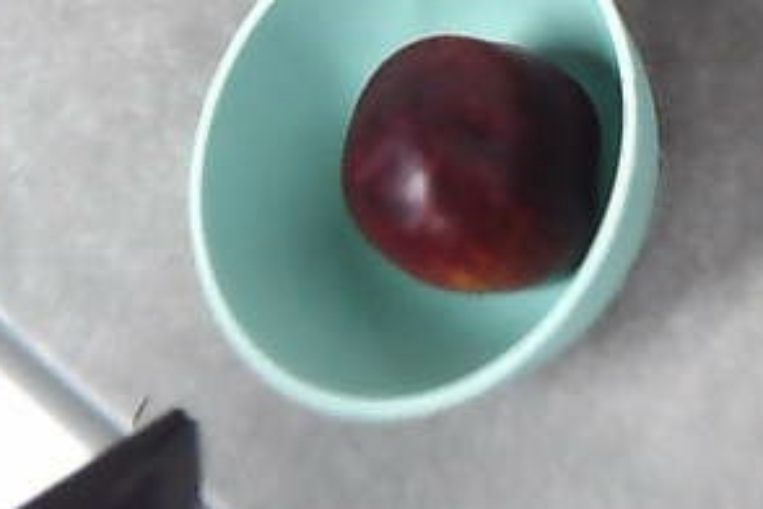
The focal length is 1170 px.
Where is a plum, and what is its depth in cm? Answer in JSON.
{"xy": [468, 162], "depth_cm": 25.2}
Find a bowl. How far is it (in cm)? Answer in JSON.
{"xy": [258, 260], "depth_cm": 28.8}
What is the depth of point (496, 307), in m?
0.294
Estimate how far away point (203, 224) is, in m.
0.283
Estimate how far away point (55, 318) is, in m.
0.380
